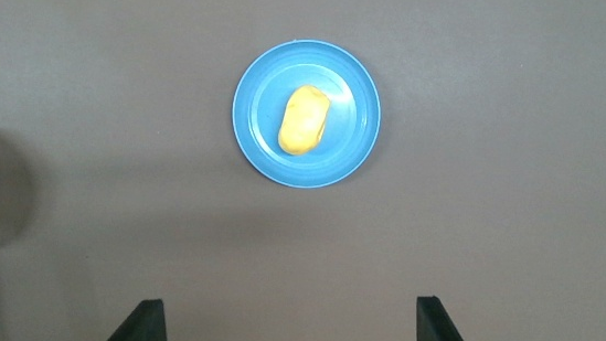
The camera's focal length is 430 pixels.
1. Which do you think is wider in real life, the plate at 255,148 or the potato?
plate
2. The plate at 255,148 needs to end up where the potato at 304,120 is; how far left/right, up/down and forward/back should it go by the camera's axes? (in cm) Count right and down and forward as positive.
(+6.8, -3.5, -4.5)
